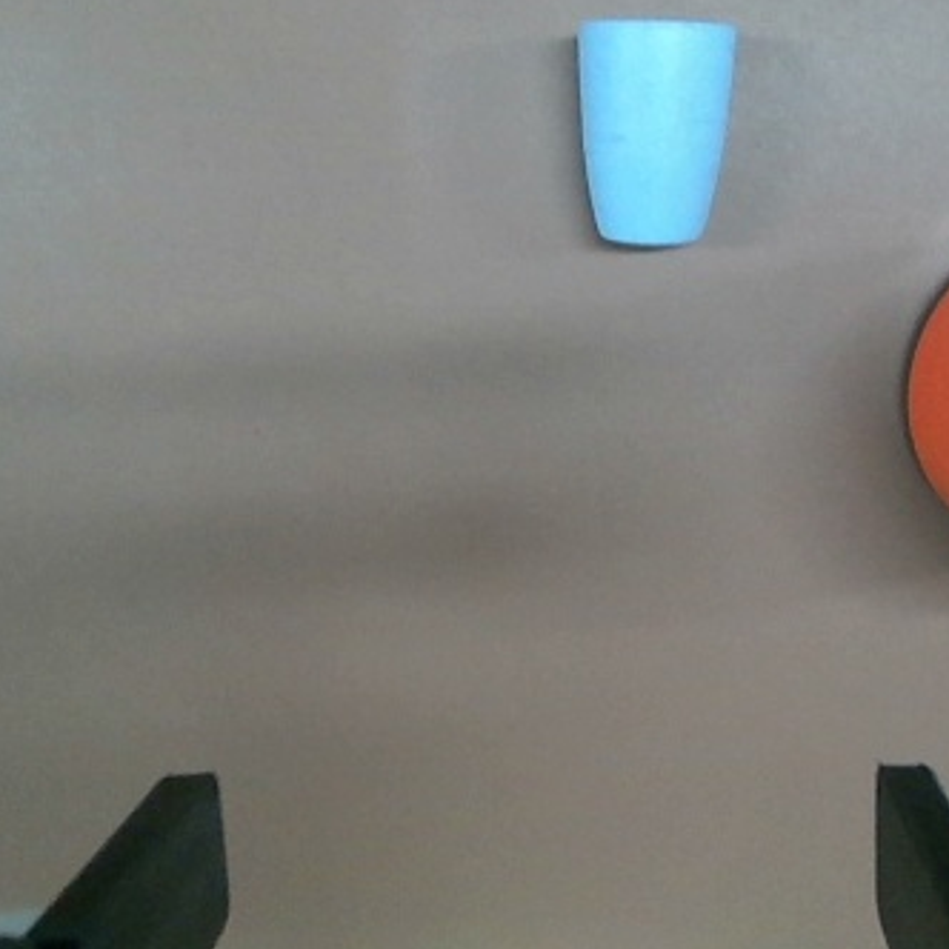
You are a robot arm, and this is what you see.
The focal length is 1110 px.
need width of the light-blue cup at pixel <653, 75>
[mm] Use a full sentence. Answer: The width of the light-blue cup at pixel <653, 75> is 68 millimeters.
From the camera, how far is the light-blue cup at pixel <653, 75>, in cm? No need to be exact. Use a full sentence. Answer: Along the camera's viewing axis, the light-blue cup at pixel <653, 75> is 51 centimeters out.
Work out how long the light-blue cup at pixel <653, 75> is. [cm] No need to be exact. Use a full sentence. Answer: The physical length of the light-blue cup at pixel <653, 75> comes to roughly 11 centimeters.
